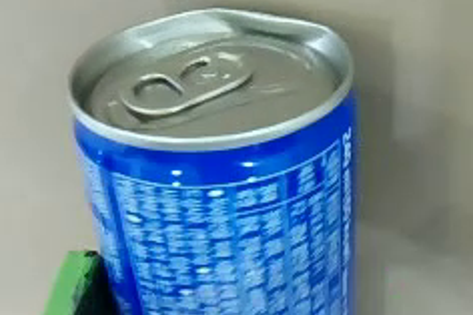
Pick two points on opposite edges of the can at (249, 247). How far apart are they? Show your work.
Actual size ≈ 4.9 cm
Edges: (105, 259), (353, 240)
Size in the image = √((353 - 105)² + (259 - 240)²) = 249 px
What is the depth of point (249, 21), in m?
0.150
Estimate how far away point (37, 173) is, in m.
0.204
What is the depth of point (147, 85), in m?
0.127
